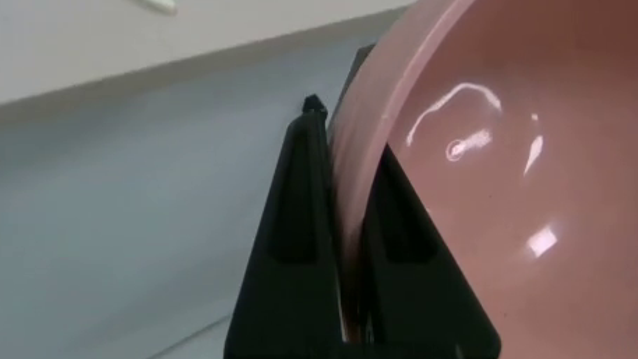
* **range offset point (119, 292) behind point (60, 92):** 27 centimetres.
* **range offset point (119, 302) behind the bowl seen at (554, 137):** 37 centimetres.
* **range offset point (492, 45) behind point (258, 347):** 8 centimetres.
* **range offset point (191, 32) behind point (483, 31):** 17 centimetres.
* **point-to-point distance point (483, 31)–the bowl seen at (554, 137):** 5 centimetres.
